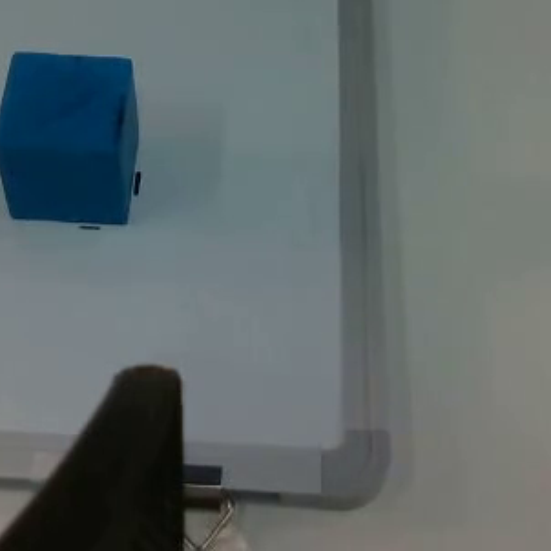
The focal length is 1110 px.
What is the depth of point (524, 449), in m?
0.403
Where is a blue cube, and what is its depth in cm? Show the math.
Location: (66, 137)
Opposite edges: (66, 55), (66, 221)
Span in the image = 221 - 55 = 166 px
Actual span ~ 6.8 cm
Distance from the camera = focal length * actual span / span in the image = 1110 * 6.8 / 166 = 45.5 cm
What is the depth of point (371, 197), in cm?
47.4
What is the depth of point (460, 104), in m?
0.510
